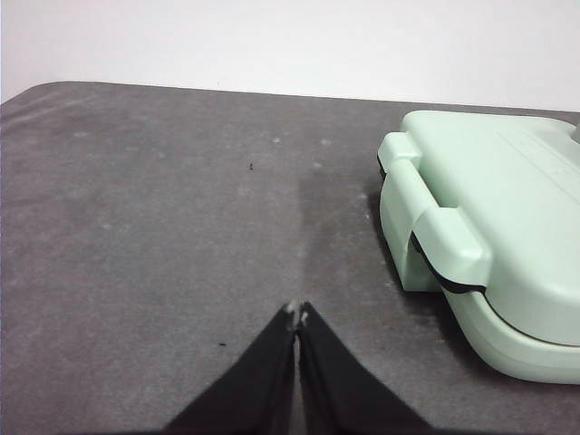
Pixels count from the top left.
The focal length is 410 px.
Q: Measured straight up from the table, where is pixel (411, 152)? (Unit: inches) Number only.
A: 3.1
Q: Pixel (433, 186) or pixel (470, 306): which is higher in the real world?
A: pixel (433, 186)
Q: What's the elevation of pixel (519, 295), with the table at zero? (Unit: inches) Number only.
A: 2.9
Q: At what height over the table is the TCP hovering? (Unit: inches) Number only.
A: 4.6
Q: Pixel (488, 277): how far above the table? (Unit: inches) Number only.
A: 2.7
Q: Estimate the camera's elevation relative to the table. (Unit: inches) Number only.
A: 8.2
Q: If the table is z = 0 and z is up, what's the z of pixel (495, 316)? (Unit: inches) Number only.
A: 2.1
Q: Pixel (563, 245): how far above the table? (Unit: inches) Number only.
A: 3.5
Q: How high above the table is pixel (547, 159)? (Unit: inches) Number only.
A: 3.5
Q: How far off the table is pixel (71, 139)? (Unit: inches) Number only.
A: 0.0
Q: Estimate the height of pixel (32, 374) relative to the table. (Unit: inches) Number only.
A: 0.0
